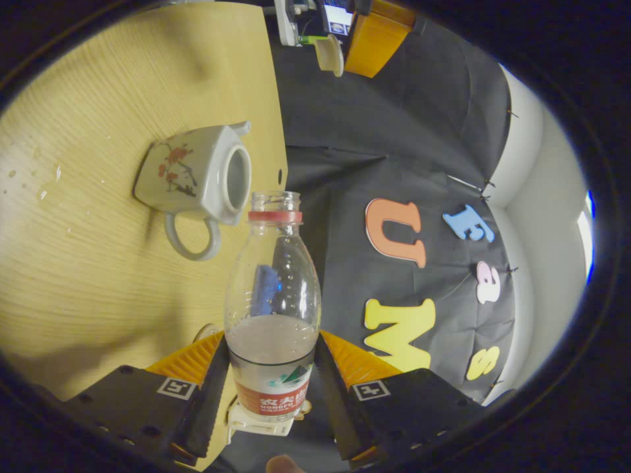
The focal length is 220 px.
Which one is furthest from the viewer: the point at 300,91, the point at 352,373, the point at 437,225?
the point at 437,225

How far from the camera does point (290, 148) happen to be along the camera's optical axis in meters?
0.990

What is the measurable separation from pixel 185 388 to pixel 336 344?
0.286 feet

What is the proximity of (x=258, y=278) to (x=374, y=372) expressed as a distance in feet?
0.262

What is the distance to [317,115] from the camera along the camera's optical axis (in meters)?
0.732

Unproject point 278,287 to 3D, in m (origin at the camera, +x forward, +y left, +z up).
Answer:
(0.100, 0.018, -0.028)

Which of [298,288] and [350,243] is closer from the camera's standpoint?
[298,288]

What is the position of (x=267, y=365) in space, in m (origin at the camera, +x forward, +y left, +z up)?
(0.091, 0.022, -0.078)

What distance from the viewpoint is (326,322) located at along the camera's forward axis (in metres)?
0.599

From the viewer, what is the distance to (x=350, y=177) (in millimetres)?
946

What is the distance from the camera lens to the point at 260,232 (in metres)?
0.107

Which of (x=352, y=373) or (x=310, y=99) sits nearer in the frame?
(x=352, y=373)

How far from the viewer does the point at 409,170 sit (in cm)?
111.0

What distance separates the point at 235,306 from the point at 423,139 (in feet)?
3.378

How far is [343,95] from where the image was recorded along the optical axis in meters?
0.713

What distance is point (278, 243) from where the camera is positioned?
0.106 meters

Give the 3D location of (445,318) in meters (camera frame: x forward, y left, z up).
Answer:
(0.683, -0.553, -0.361)

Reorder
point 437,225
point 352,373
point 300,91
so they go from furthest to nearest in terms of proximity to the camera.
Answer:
point 437,225, point 300,91, point 352,373

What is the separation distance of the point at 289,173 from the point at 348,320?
711 millimetres

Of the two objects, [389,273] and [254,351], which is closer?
[254,351]

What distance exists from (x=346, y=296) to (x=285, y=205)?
60.7 centimetres

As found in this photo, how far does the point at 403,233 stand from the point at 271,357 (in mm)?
863

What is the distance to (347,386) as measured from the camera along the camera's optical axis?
0.222 feet
